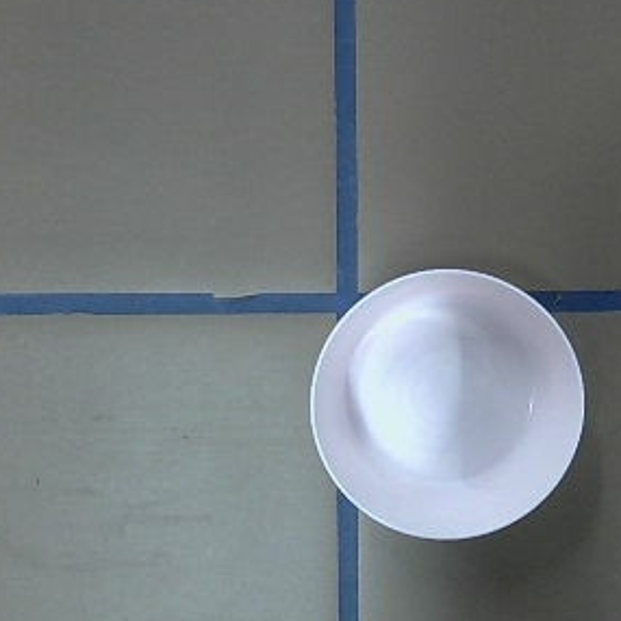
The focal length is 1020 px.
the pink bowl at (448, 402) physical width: 119 millimetres
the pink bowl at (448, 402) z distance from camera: 476 millimetres
